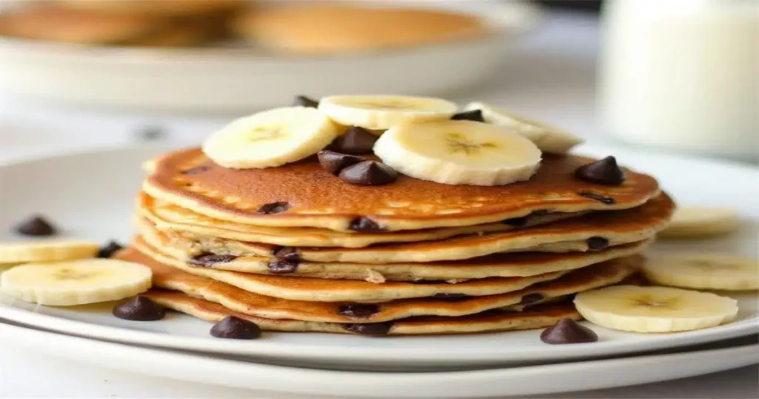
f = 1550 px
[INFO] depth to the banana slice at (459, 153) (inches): 12.8
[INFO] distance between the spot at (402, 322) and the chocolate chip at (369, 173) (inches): 1.3
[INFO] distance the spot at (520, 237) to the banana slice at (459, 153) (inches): 1.1
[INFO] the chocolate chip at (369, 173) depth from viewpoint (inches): 12.5
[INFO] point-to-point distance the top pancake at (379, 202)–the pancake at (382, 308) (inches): 0.9
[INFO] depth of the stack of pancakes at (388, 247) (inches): 12.0
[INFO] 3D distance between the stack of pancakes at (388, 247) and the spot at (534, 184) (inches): 1.5
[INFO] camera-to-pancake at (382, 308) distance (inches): 12.0
